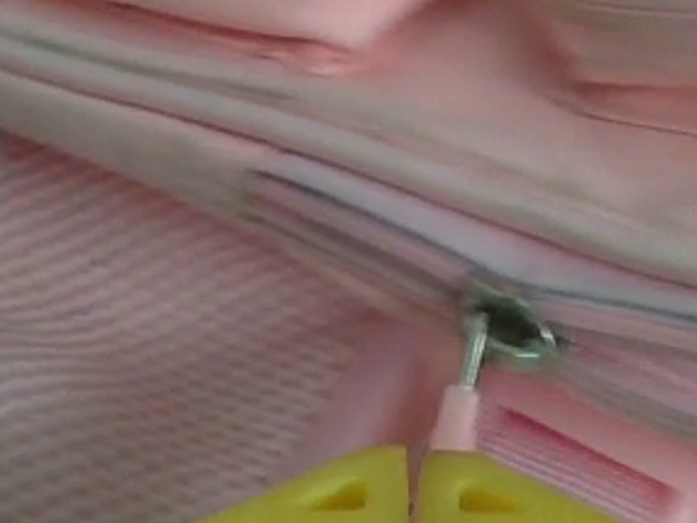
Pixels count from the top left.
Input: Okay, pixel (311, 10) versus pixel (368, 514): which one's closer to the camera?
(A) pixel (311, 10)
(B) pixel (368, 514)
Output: (B) pixel (368, 514)
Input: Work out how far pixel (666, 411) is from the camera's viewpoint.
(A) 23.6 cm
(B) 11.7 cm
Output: (B) 11.7 cm
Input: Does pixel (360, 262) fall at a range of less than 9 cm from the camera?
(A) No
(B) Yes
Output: (A) No
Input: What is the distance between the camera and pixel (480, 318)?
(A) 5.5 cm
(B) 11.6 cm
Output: (B) 11.6 cm
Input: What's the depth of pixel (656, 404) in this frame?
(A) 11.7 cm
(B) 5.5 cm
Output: (A) 11.7 cm
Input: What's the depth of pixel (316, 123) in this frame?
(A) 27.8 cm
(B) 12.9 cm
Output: (B) 12.9 cm
